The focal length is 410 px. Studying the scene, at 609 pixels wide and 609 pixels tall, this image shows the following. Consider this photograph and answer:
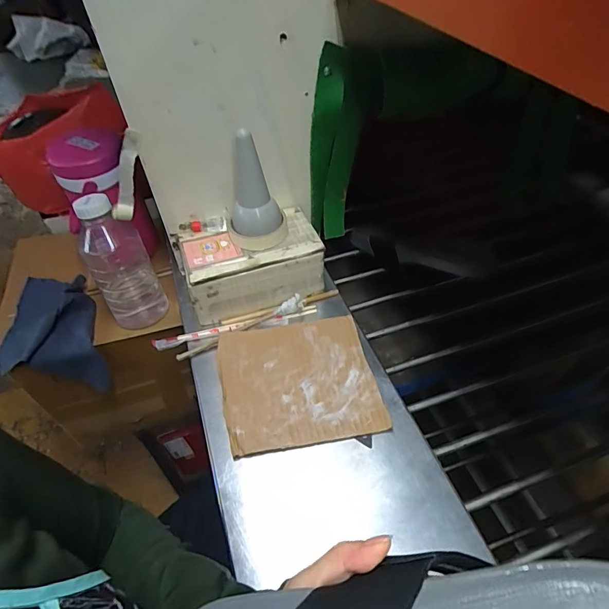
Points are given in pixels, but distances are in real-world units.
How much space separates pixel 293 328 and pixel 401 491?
0.25m

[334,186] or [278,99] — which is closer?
[278,99]

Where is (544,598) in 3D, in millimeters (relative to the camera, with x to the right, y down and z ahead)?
(103, 126, 176)

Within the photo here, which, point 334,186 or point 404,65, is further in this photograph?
point 334,186

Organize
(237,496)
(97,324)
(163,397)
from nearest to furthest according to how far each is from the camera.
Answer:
(237,496) → (97,324) → (163,397)

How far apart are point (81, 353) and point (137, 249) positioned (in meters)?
0.19

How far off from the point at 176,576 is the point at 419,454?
0.28 meters

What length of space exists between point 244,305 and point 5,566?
0.41 metres

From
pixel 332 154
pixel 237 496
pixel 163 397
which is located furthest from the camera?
pixel 163 397

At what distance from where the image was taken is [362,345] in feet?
1.84

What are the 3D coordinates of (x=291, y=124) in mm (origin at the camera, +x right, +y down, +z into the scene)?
(-18, -242, 555)

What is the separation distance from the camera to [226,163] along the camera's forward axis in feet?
1.84

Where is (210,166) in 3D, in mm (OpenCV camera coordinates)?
(-127, -186, 556)

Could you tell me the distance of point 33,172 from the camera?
0.79 metres

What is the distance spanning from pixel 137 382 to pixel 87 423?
0.15m

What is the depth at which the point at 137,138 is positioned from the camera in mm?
498

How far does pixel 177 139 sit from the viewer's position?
0.51 meters

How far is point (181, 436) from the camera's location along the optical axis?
1031mm

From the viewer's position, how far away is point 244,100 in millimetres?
500

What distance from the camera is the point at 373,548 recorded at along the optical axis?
22.3cm

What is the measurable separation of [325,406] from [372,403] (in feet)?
0.18

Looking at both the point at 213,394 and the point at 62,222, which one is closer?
the point at 213,394

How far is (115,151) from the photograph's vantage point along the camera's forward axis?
676mm
